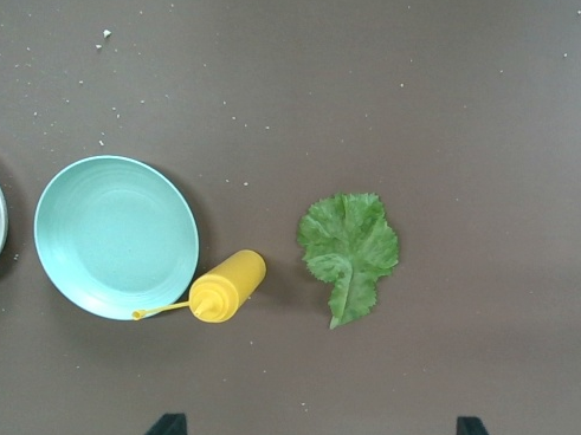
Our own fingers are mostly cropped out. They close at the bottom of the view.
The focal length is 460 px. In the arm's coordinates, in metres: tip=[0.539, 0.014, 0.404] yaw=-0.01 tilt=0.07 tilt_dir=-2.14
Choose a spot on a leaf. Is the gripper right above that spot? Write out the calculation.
Leaf: pixel (347, 238)
Going straight down, the gripper lands at: (356, 254)
Gap right in the picture ≈ -0.010 m
Gap up in the picture ≈ 0.019 m
Picture right, in the arm's axes = (cos(yaw), sin(yaw)) = (cos(-0.01), sin(-0.01)) = (1.000, -0.010)
Picture up, in the arm's axes = (-sin(yaw), cos(yaw)) = (0.010, 1.000)
Move = gap right × picture right + gap up × picture up = -0.010 × (1.000, -0.010) + 0.019 × (0.010, 1.000) = (-0.010, 0.019) m
Goal = tip + move = (0.539, 0.014) + (-0.010, 0.019) = (0.529, 0.033) m
Distance to move = √((-0.010)² + 0.019²) = 0.021 m
Lined up (within 0.02 m)? 0.021 ≥ 0.02, so no
